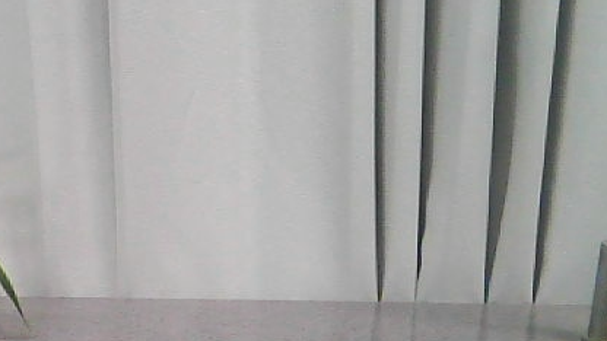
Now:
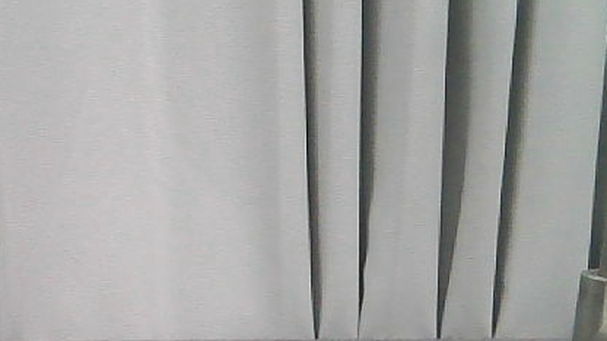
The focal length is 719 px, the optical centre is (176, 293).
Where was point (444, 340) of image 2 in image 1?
[490, 304]
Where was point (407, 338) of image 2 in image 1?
[458, 302]
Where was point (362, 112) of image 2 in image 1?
[423, 111]
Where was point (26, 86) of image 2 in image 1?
[146, 90]
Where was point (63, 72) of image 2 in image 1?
[176, 78]
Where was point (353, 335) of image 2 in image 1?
[411, 299]
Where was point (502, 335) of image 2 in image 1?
[541, 301]
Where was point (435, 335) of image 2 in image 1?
[482, 300]
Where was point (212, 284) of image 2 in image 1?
[292, 254]
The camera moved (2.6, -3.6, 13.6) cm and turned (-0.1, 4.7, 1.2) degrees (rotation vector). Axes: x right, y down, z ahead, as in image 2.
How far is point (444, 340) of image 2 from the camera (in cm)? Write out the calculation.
Same point in image 1: (490, 304)
Lens distortion: small
With the camera's turn undone = (490, 304) rotated by (0.1, -4.7, -1.2) degrees = (422, 297)
Parallax in y = 297 − 340 = -43 px
Pixels from centre = 297 − 293 = 4 px
Depth = (focal length × move down − pixels from centre × move ahead) / parallax = (719 × (-3.6) − 4 × 13.6) / (-43) = (-2588.4 − 54.4) / (-43) = -2642.8 / (-43) = 61.5 cm
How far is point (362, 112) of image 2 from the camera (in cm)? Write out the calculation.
Same point in image 1: (423, 111)
Lens distortion: small
With the camera's turn undone = (423, 111) rotated by (0.1, -4.7, -1.2) degrees = (355, 110)
Parallax in x = 355 − 362 = -7 px, too small to triangulate
Depth ≈ 59.0 cm
